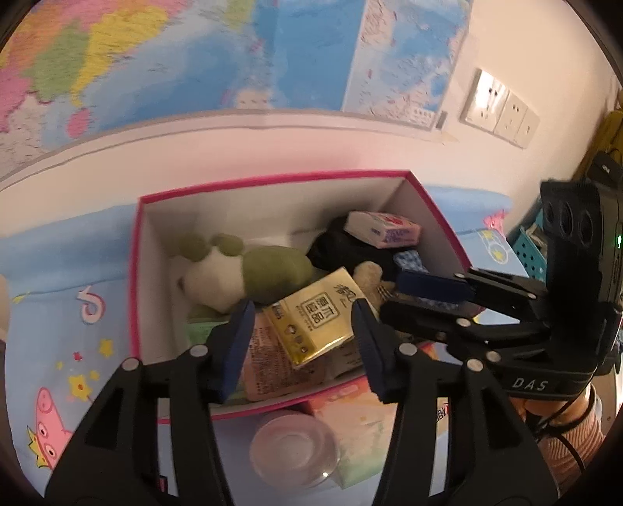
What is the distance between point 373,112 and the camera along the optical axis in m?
0.224

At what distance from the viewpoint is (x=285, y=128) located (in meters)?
0.220

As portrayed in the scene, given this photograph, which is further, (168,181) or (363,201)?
(363,201)

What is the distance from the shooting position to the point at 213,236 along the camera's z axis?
23.6 centimetres

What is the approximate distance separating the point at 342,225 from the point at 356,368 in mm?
149

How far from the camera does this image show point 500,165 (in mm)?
329

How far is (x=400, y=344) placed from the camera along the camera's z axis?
0.261ft

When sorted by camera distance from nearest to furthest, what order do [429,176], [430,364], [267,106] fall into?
[430,364], [267,106], [429,176]

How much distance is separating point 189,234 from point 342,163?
188mm

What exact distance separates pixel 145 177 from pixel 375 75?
263 millimetres

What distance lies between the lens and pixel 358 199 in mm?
265

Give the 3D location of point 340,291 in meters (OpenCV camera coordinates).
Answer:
(0.030, 0.036, 0.181)

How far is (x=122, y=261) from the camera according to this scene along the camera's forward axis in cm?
23.6

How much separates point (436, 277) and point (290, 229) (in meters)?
0.170

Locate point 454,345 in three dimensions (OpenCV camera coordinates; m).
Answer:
(0.076, 0.050, 0.094)

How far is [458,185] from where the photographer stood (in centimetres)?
35.1

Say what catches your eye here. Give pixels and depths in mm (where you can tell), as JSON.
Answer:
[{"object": "gold tissue pack", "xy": [315, 317], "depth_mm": 169}, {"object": "pale green pack", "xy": [358, 440], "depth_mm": 125}, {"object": "blue cartoon-print cloth", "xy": [58, 311]}, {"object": "pink tissue pack", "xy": [384, 230], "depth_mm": 213}, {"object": "pink-rimmed box", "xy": [137, 249], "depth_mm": 150}]

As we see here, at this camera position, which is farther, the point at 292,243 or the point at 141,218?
the point at 292,243
